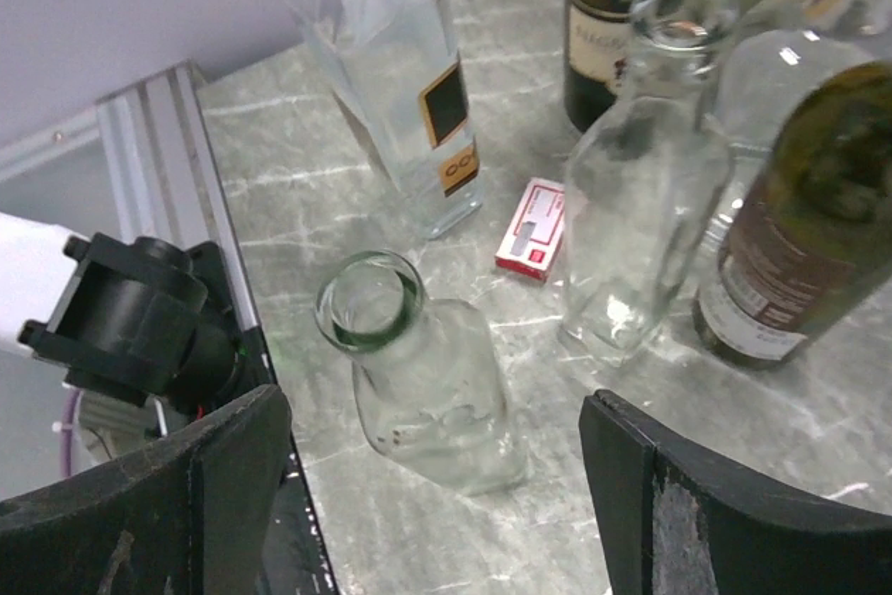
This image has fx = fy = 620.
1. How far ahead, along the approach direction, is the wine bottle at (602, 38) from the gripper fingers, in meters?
About 0.289 meters.
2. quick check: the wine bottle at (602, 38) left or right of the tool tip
Right.
